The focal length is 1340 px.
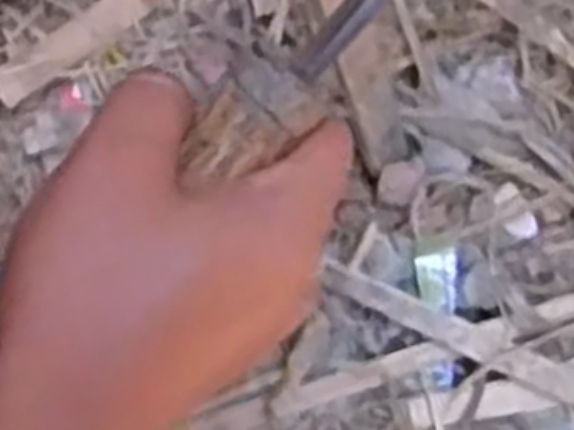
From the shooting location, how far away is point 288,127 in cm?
38.7

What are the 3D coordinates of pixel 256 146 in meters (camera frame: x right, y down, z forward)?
(-0.009, -0.020, 0.387)

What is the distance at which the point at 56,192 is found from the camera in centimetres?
37.2

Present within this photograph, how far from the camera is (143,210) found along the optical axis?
1.220 feet

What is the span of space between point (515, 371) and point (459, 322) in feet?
0.120

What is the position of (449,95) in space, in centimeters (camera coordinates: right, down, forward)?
(8.8, -6.4, 72.3)

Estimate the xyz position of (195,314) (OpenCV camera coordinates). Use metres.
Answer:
(-0.025, 0.027, 0.367)

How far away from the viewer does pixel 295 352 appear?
0.658 meters

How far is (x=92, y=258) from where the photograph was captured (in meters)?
0.366

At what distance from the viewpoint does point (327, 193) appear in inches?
15.42

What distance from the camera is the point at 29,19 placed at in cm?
68.4

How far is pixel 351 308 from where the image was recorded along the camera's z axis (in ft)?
2.222

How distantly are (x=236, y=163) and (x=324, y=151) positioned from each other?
27mm

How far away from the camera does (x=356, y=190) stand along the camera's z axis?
705 mm
